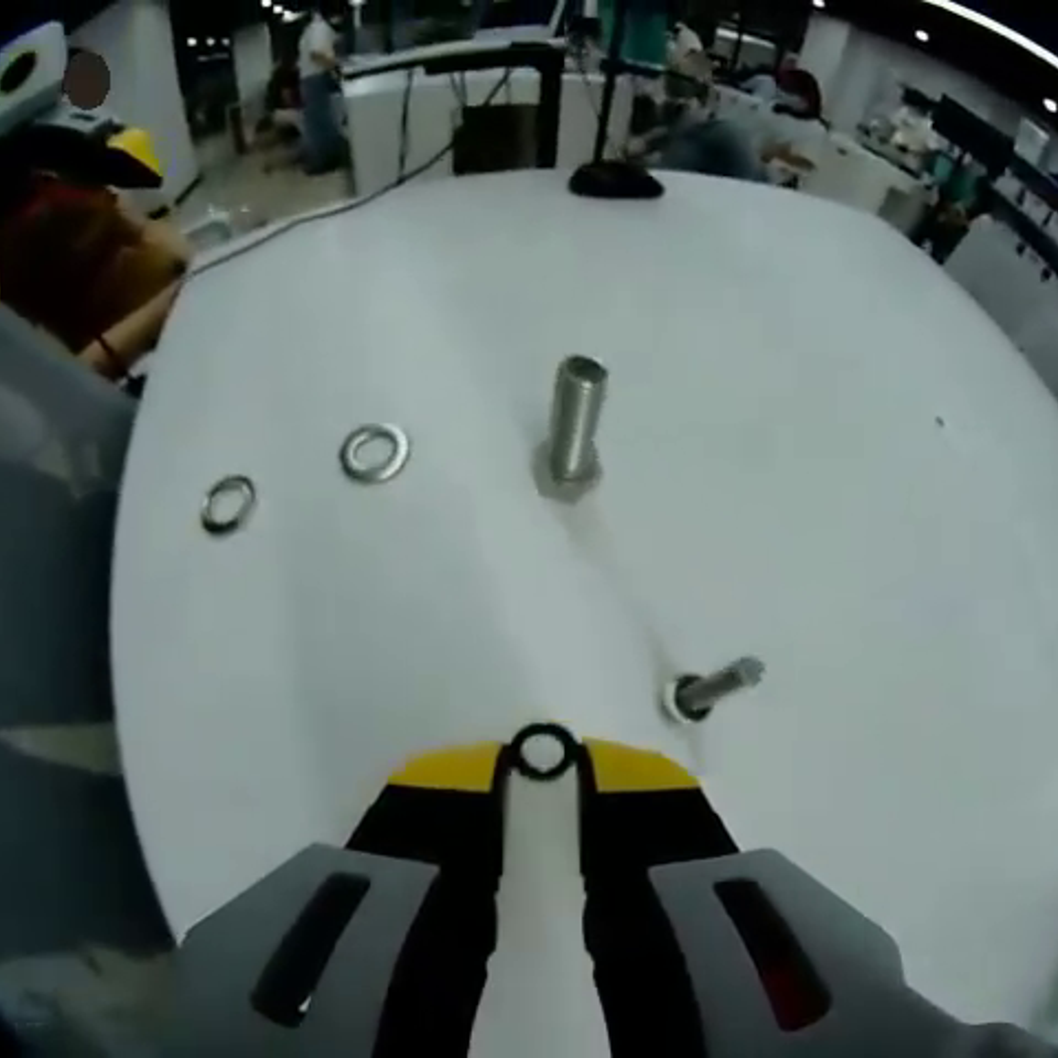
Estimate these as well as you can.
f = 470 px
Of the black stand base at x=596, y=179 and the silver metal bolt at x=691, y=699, the silver metal bolt is taller.
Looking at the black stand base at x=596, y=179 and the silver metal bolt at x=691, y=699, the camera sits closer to the silver metal bolt.
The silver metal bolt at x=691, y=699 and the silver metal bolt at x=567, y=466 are 107 millimetres apart.
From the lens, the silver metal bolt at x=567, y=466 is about 198 millimetres away.
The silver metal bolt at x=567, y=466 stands 66 millimetres high.
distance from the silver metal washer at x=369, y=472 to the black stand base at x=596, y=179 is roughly 408 millimetres
